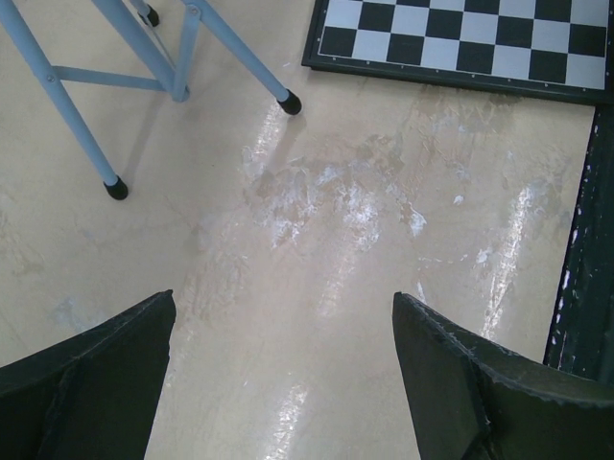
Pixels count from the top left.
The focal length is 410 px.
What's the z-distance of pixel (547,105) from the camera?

approx. 425 mm

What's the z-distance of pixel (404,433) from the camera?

approx. 364 mm

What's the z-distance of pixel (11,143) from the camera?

approx. 468 mm

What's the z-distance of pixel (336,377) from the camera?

approx. 380 mm

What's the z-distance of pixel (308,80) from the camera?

approx. 454 mm

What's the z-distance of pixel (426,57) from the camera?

approx. 426 mm

